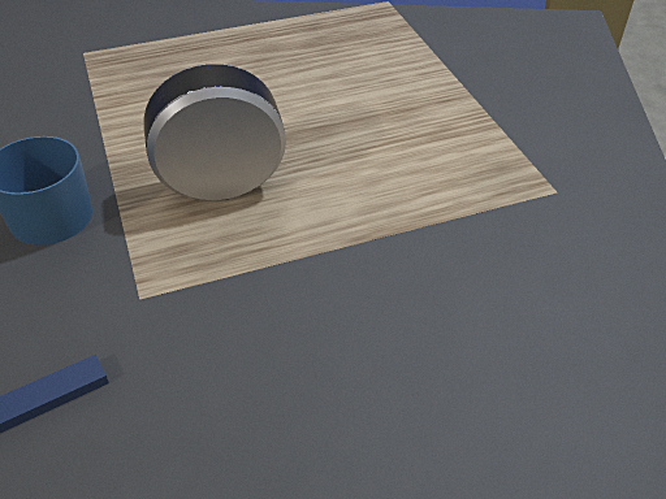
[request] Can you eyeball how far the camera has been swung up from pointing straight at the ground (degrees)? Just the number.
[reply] 44
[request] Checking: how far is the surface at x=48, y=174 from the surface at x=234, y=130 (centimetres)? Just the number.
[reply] 13.3
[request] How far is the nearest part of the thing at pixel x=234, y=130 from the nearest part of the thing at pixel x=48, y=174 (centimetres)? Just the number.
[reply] 4.0
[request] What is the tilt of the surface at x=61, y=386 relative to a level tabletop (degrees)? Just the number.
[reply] 1
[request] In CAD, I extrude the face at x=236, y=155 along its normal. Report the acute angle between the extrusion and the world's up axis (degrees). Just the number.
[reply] 90
